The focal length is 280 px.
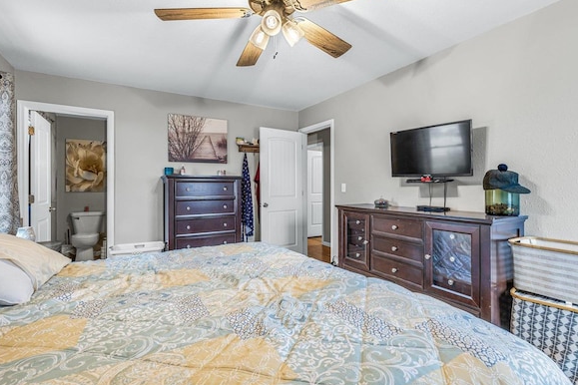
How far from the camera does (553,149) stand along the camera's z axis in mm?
1995

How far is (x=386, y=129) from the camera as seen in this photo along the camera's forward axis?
3.26m

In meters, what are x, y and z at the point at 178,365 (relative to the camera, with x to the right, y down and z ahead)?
(-0.28, 0.43, 0.72)

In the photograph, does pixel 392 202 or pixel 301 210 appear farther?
pixel 301 210

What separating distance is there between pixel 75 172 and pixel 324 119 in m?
4.09

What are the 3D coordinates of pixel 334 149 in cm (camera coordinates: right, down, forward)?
(66, -62, 404)

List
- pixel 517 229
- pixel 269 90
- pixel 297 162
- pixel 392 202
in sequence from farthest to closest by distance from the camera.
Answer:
pixel 297 162
pixel 269 90
pixel 392 202
pixel 517 229

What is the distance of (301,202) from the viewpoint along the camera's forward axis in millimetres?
4638

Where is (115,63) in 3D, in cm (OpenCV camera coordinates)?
(-181, -135, 294)

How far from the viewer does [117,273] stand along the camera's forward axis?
1.45m

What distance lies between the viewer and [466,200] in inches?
99.2

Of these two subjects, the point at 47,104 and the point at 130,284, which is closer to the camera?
the point at 130,284

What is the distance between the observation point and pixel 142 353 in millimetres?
765

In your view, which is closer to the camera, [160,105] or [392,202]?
[392,202]

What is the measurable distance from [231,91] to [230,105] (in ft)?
1.57

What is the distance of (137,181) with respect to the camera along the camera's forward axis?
3.70 m

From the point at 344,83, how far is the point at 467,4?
1657mm

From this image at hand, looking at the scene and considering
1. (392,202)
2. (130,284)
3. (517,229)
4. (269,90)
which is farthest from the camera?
(269,90)

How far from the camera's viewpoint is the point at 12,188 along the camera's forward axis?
2580 mm

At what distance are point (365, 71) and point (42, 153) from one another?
395cm

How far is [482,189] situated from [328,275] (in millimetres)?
1791

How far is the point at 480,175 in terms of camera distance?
7.96 feet

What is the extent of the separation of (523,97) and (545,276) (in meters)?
1.33
